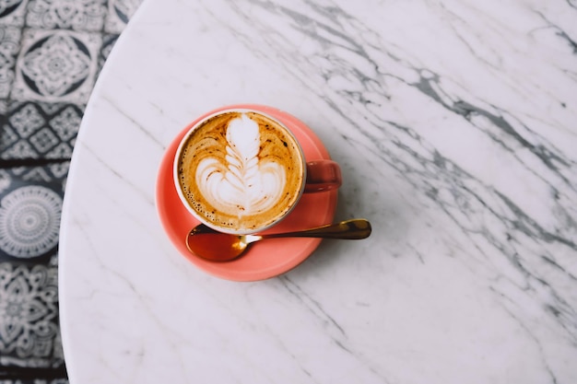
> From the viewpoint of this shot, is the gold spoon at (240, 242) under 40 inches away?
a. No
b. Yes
b. Yes
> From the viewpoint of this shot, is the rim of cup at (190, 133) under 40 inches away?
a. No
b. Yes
b. Yes
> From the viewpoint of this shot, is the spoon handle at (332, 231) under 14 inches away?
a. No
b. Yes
a. No
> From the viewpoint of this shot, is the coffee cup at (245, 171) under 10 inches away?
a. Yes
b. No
b. No
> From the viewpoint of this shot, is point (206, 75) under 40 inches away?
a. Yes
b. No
a. Yes
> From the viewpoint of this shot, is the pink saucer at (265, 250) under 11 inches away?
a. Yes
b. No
b. No
